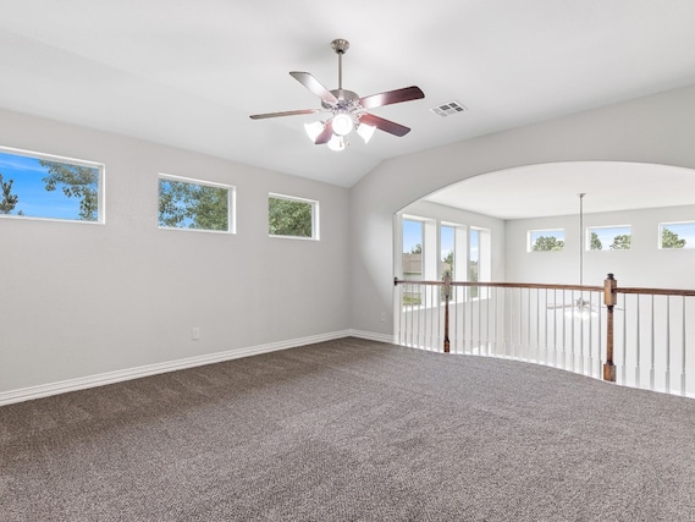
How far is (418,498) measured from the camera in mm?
1995

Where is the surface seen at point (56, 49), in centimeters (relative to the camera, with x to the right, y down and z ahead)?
(-229, -167, 300)

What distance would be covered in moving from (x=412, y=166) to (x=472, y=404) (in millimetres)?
3597

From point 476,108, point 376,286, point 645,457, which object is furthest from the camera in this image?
point 376,286

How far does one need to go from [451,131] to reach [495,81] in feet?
4.25

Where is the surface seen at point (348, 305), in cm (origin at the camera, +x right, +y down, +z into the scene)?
(2, 77, 657)

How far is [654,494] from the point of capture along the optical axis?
6.60 feet

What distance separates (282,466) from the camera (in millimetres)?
2318

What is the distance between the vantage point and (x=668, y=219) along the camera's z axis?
7.74 meters

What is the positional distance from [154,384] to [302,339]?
90.7 inches

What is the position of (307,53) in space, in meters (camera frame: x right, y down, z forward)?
(-0.32, -1.68, 3.05)

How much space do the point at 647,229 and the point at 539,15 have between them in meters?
7.53

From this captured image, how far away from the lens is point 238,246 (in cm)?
512

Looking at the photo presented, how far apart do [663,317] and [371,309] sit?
6.14m

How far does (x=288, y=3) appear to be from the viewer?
2471 mm

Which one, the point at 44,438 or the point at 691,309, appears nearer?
the point at 44,438

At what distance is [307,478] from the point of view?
2181 mm

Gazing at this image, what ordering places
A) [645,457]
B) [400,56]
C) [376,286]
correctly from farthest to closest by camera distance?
[376,286]
[400,56]
[645,457]

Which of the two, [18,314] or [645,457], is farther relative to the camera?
[18,314]

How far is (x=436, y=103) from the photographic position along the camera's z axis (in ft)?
13.1

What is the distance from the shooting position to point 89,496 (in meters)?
2.03

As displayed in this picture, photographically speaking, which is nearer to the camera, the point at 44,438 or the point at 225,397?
the point at 44,438

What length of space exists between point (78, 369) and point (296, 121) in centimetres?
356
